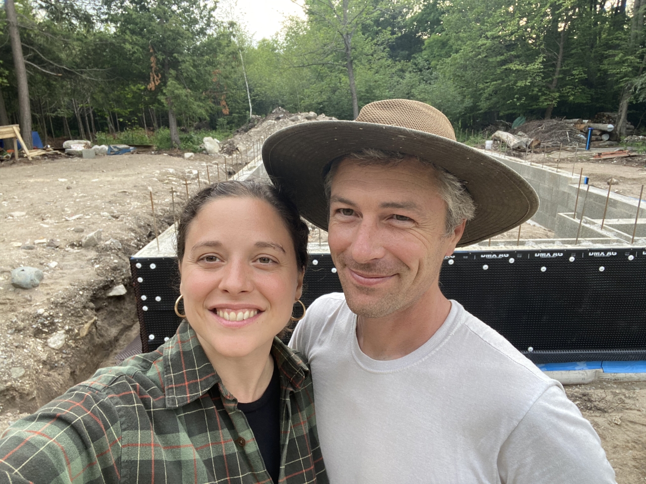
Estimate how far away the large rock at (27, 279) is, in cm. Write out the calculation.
Endpoints: (11, 276), (43, 276)
True size ≈ 37.6 cm
Size in pixels = 43 − 11 = 32 px
Focal length ≈ 420 px
Distance from the camera = focal length × true size ÷ size in pixels = 420 × 37.6 ÷ 32 = 493.5 cm
